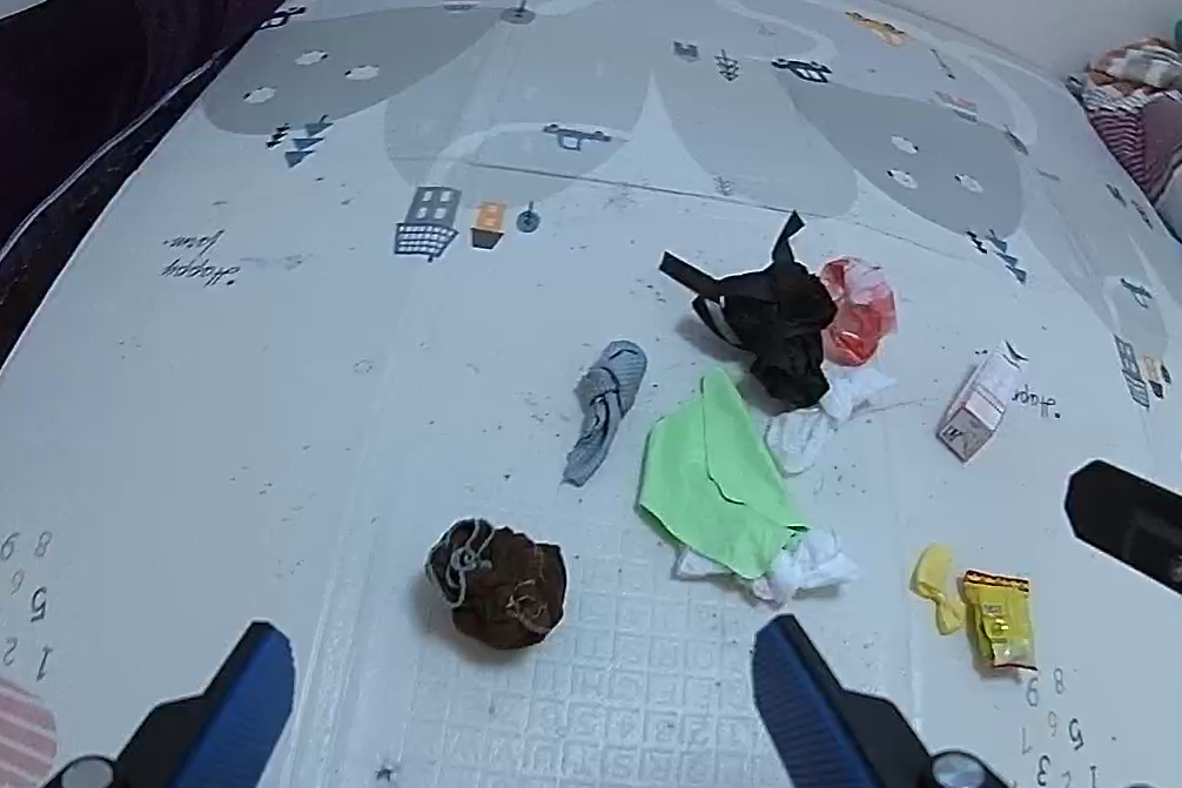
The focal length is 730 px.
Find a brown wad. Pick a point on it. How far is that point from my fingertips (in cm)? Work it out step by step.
Where the fingertips would meet: at (520, 630), depth ≈ 13.1 cm
Brown wad: at (497, 584), depth ≈ 39.0 cm
Forward = object depth - fingertip depth = 39.0 - 13.1 = 25.9 cm
Right of the fingertips ≈ -1.3 cm
Down from the fingertips ≈ 4.3 cm
Straight-line distance = √(forward² + right² + down²) = √(25.9² + (-1.3)² + 4.3²) = 26.3 cm
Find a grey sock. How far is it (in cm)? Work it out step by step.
Position in the image: (606, 405)
Edge pixels: (562, 478), (632, 341)
Size in pixels = √((632 - 562)² + (478 - 341)²) = 154 px
Actual size ≈ 11.6 cm
Depth = focal length · actual size / size in pixels = 730 · 11.6 / 154 = 55.0 cm
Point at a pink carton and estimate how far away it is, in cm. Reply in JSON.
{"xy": [982, 408], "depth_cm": 50.5}
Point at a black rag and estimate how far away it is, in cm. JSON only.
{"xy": [771, 317], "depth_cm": 53.1}
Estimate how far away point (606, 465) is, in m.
0.512
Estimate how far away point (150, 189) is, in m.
0.661
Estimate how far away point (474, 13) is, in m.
0.889
